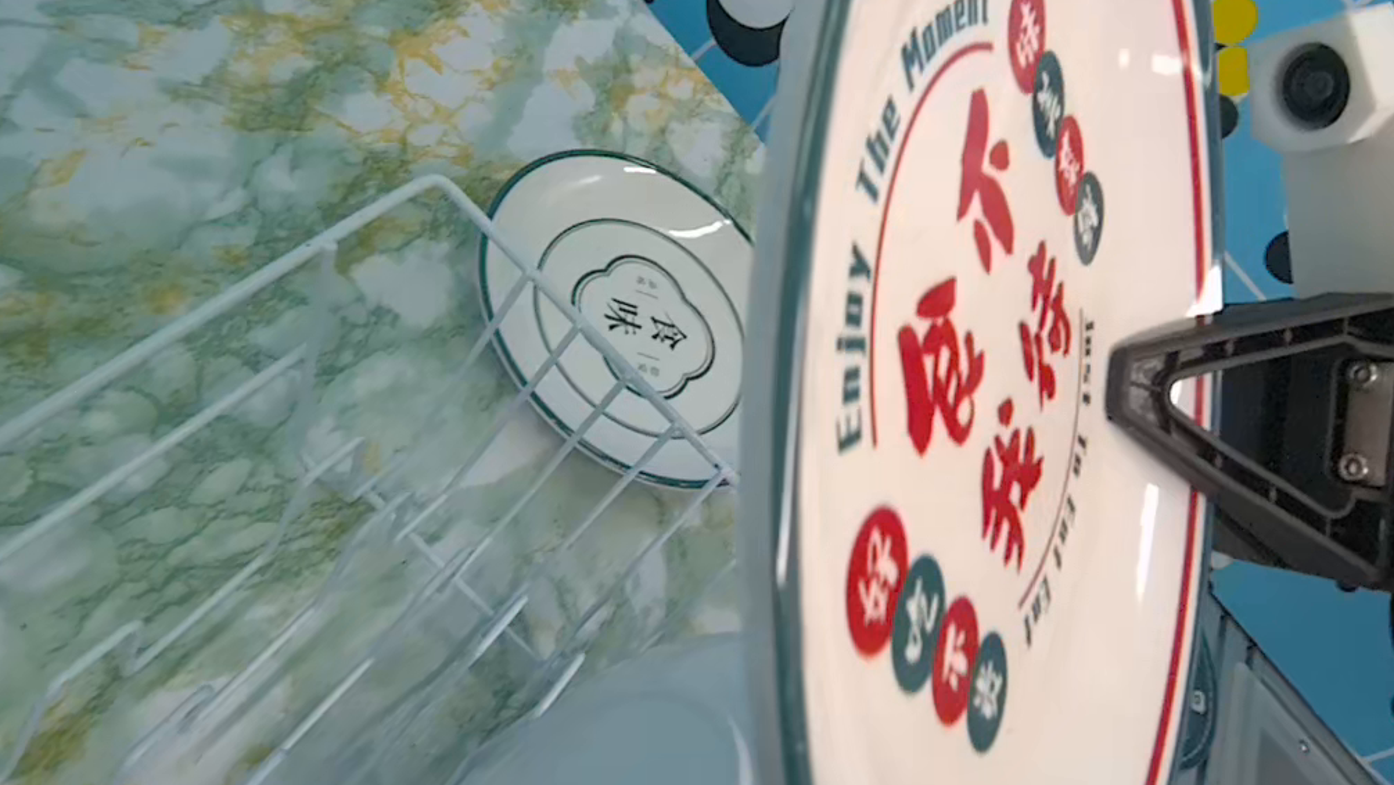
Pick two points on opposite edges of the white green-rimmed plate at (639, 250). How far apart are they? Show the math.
True size ≈ 17.3 cm
Edges: (597, 458), (631, 157)
Size in the image = √((631 - 597)² + (458 - 157)²) = 303 px
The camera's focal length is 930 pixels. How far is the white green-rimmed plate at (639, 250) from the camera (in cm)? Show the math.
Distance from the camera = focal length · true size / size in the image = 930 · 17.3 / 303 = 53.1 cm
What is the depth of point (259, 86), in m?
0.46
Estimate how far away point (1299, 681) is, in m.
0.72
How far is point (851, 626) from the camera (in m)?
0.11
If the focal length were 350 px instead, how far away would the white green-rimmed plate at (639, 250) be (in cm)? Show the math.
Distance from the camera = focal length · true size / size in the image = 350 · 17.3 / 303 = 20.0 cm
